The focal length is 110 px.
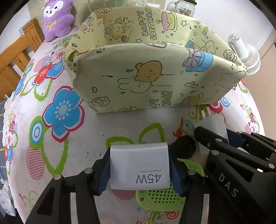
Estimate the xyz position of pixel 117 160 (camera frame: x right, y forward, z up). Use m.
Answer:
(-0.019, 0.094, -0.044)

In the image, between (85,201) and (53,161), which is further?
(53,161)

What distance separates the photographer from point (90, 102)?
4.26 inches

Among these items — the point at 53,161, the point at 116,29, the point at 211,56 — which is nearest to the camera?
the point at 211,56

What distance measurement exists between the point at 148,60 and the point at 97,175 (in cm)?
8.9

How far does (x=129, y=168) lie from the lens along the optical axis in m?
0.09

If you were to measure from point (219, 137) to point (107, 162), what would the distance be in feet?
0.37

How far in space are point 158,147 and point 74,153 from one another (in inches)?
4.28

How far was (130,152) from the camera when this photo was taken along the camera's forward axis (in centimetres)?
9.6

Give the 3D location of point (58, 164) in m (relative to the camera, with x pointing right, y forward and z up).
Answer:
(-0.112, 0.111, -0.070)

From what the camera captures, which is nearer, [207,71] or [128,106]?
[207,71]

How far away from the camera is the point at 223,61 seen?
0.07 meters

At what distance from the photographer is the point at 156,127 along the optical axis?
14.3 cm

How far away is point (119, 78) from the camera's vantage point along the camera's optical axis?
0.268ft

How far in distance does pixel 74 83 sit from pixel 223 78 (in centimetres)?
14.7

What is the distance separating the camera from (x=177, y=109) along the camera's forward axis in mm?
157

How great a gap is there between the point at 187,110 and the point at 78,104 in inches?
6.60

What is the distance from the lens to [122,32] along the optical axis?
16.4 cm

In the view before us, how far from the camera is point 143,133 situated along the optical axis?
138mm

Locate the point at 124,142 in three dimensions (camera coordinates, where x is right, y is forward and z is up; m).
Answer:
(-0.017, 0.132, -0.038)

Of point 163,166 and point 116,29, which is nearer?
point 163,166

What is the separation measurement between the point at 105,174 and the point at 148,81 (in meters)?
0.09

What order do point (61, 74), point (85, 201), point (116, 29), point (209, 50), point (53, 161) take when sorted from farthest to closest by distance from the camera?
point (61, 74)
point (116, 29)
point (209, 50)
point (53, 161)
point (85, 201)
